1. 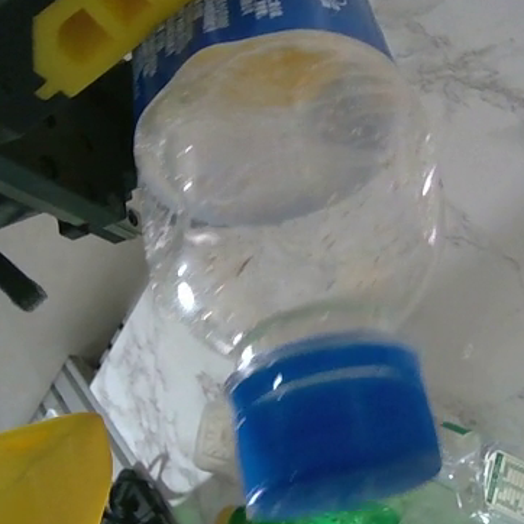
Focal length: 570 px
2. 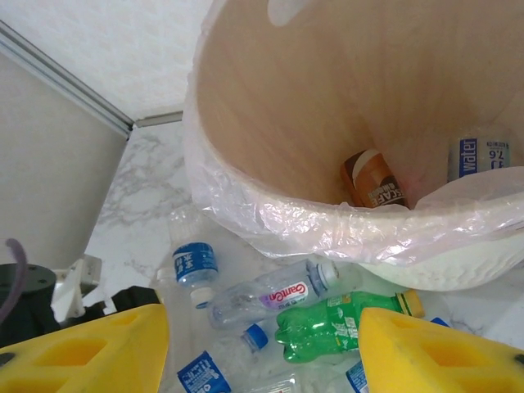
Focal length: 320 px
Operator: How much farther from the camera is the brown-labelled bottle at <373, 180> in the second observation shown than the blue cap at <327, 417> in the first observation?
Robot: 29.7 centimeters
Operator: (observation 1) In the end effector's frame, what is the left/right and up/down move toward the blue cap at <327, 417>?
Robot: left by 0.0 centimeters; up by 0.8 centimeters
